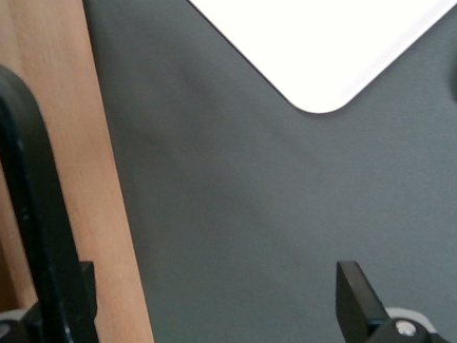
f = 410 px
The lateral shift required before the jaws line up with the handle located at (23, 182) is 4 cm left.
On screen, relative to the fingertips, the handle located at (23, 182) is higher.
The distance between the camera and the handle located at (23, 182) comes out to 10 cm.
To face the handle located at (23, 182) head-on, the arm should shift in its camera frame up.
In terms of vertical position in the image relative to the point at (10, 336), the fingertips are further up.
